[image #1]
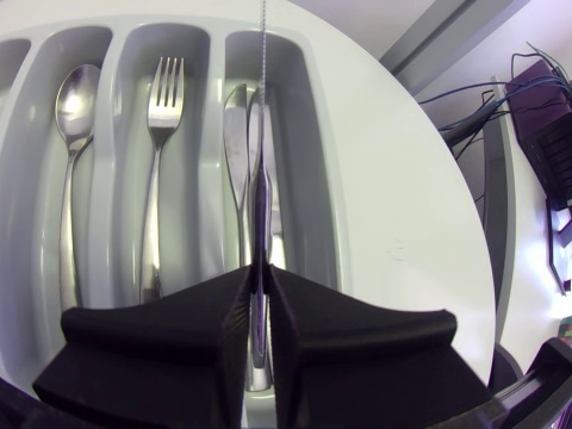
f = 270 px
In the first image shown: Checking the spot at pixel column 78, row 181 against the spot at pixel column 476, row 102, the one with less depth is the spot at pixel column 78, row 181.
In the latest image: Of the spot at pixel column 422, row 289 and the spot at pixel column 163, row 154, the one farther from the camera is the spot at pixel column 422, row 289.
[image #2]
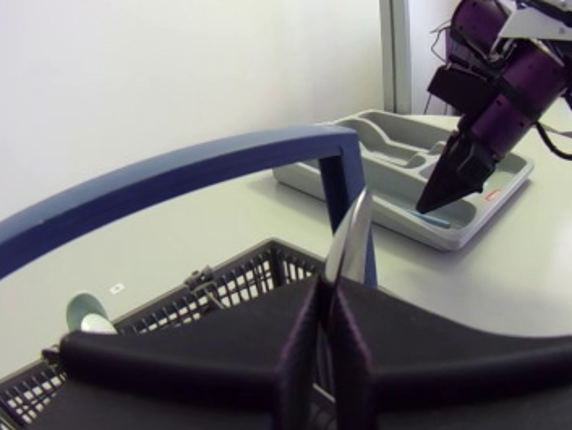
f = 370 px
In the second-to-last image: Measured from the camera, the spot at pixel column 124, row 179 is 14.9 centimeters away.
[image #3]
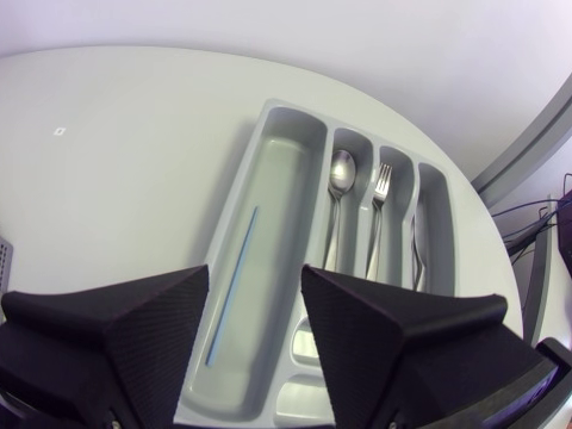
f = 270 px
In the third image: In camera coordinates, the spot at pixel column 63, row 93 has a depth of 31.4 centimeters.
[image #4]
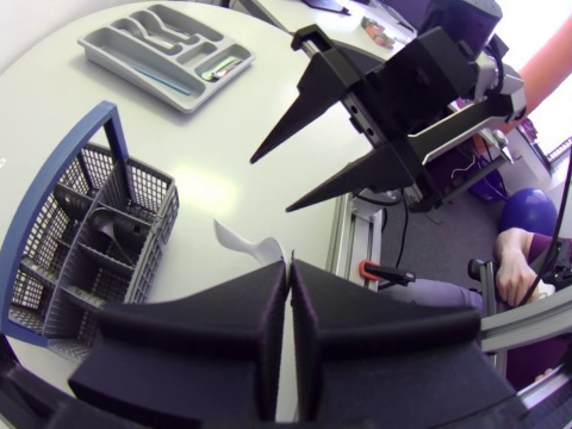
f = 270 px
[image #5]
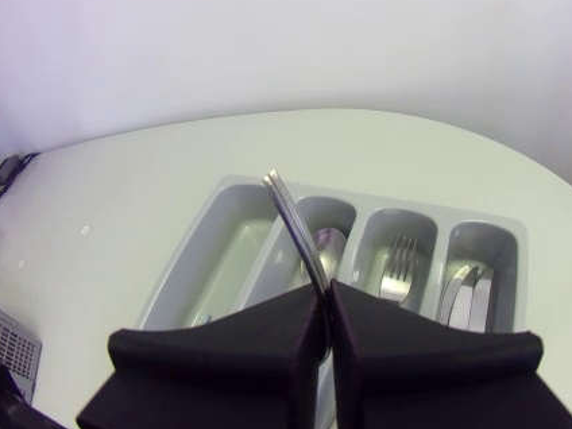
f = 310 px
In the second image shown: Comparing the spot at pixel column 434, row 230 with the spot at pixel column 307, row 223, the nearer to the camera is the spot at pixel column 434, row 230.
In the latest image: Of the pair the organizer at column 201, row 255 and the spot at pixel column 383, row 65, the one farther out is the spot at pixel column 383, row 65.
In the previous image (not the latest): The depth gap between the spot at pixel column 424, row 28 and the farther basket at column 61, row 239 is 11.3 centimeters.
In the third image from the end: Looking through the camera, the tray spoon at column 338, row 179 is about 34.1 centimeters away.
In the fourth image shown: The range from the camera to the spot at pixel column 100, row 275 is 29.2 centimeters.
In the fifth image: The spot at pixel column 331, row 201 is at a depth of 25.6 centimeters.
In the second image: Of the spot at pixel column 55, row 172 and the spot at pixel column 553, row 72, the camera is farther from the spot at pixel column 55, row 172.
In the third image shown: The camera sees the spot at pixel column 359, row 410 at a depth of 6.7 centimeters.
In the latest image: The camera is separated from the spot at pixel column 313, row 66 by 42.0 centimeters.
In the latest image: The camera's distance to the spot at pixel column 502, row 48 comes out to 29.0 centimeters.
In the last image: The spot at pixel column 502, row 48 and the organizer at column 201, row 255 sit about 45.3 centimeters from each other.
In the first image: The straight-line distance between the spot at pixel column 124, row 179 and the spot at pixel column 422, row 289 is 26.2 centimeters.
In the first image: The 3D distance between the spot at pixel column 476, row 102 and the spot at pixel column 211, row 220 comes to 95.6 centimeters.
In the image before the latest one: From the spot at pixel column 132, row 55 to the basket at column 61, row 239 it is 43.7 centimeters.
